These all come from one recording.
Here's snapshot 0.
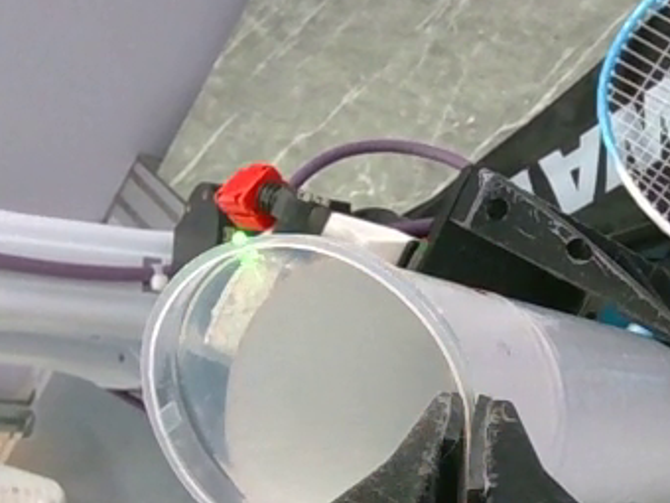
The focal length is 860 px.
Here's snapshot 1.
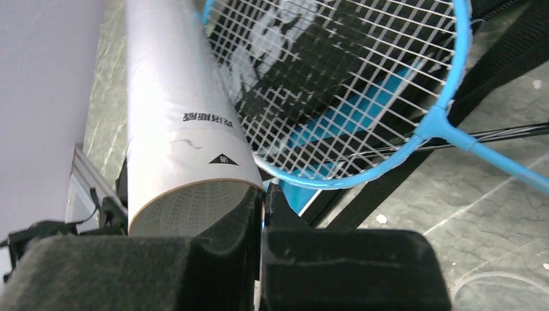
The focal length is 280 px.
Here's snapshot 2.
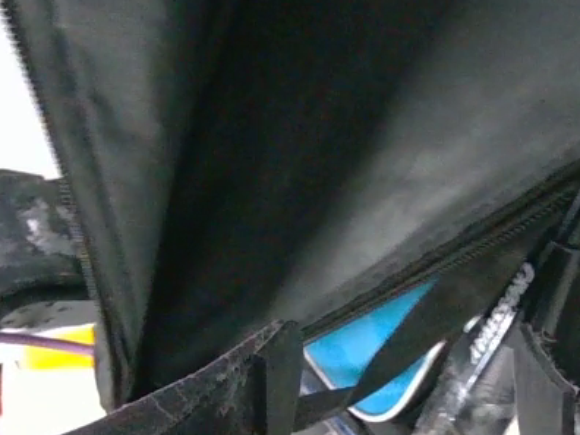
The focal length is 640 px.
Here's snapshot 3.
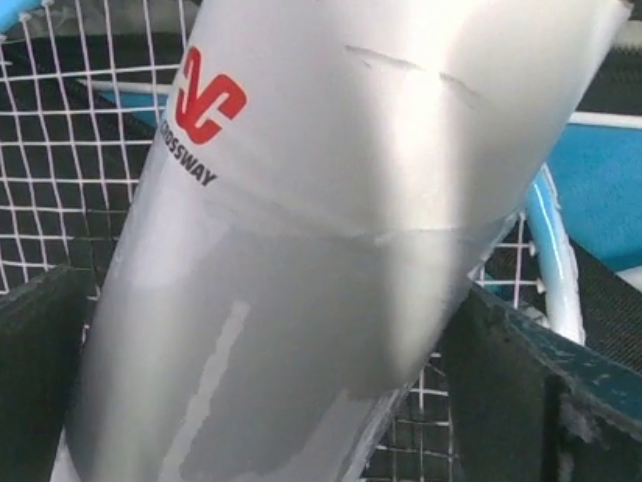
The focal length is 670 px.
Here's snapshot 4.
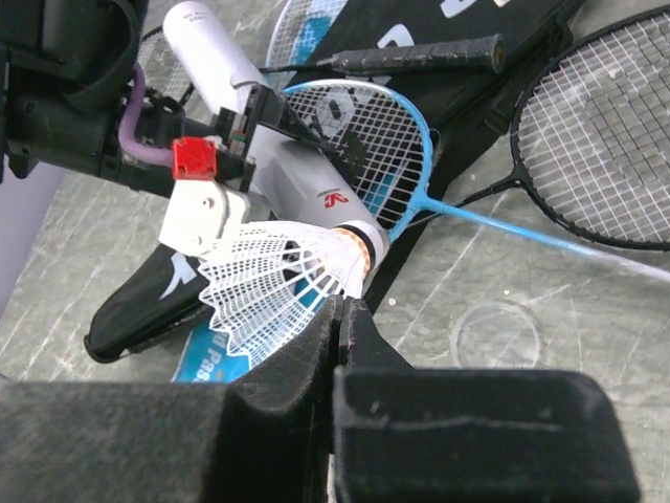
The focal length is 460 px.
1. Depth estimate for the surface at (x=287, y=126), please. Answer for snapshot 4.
31.6 cm
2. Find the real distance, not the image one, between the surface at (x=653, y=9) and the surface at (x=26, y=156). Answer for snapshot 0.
58.5 cm
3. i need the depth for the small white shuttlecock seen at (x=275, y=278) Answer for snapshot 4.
16.9 cm
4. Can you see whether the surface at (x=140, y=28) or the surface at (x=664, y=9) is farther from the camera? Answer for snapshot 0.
The surface at (x=140, y=28)
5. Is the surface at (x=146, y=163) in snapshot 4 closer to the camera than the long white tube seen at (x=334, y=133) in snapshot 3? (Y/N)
N
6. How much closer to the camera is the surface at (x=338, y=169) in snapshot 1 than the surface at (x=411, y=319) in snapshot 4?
17.3 cm
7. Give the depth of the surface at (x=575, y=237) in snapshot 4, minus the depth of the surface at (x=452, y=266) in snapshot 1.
14.2 cm
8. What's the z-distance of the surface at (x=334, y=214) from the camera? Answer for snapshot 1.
24.7 cm
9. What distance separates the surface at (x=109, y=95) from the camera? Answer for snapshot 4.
26.2 cm
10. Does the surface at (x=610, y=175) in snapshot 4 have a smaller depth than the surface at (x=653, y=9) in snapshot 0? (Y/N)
Y
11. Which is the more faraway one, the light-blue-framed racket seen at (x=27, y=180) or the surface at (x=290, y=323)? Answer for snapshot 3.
The light-blue-framed racket seen at (x=27, y=180)
